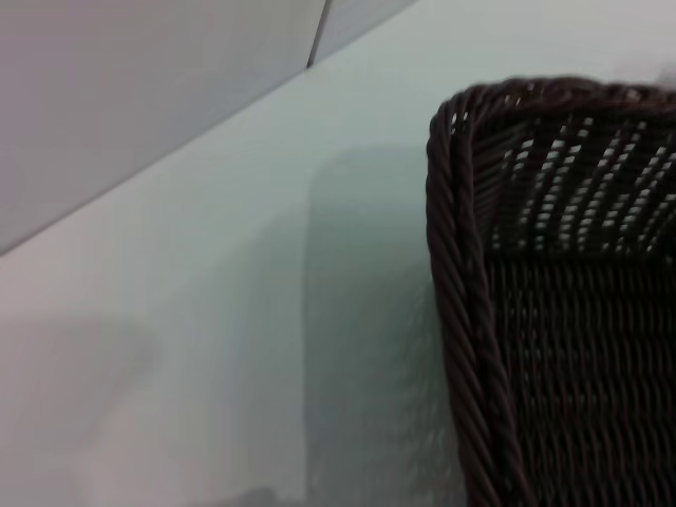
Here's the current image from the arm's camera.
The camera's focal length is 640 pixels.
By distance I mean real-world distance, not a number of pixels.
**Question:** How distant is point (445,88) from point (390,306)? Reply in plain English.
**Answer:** approx 15.3 cm

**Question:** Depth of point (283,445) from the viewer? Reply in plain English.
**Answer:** It's roughly 28.5 cm from the lens.

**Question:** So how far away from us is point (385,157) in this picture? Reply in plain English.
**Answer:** 36.9 cm from the camera.

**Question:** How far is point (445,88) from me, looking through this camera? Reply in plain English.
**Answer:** Roughly 40.0 cm from the viewpoint.

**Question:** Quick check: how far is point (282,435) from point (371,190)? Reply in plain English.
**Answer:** Approximately 14.3 cm.

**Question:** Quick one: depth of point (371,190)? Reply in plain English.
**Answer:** Approximately 35.7 cm.

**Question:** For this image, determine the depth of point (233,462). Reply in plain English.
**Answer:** 27.7 cm from the camera.

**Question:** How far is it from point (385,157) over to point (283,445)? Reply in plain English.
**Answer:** Looks like 17.1 cm.

